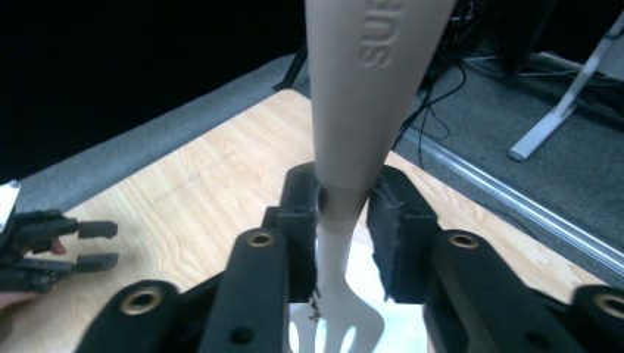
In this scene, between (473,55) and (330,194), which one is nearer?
(330,194)

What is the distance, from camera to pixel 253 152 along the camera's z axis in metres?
0.550

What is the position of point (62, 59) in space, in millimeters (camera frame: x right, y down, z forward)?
(-812, -381, 1036)

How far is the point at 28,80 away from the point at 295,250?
1.336 m

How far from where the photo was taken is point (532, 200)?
1.152m

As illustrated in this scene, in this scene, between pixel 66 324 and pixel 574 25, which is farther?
pixel 574 25

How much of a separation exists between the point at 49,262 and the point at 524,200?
4.375 ft

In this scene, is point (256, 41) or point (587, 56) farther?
point (587, 56)

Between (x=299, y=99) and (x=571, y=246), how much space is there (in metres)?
1.035

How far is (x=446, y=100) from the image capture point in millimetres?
1546

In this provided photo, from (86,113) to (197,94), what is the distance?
433 mm

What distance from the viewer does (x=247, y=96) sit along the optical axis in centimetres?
150.9

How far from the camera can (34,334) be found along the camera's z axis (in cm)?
37.3

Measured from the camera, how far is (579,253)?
1.022m

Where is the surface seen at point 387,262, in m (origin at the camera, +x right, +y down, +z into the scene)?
(0.019, 0.022, 0.081)

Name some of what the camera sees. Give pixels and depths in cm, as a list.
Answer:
- beige slotted spatula [351, 147]: 7.6 cm

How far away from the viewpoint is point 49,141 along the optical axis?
45.16 inches

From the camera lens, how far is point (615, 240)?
104.7 cm
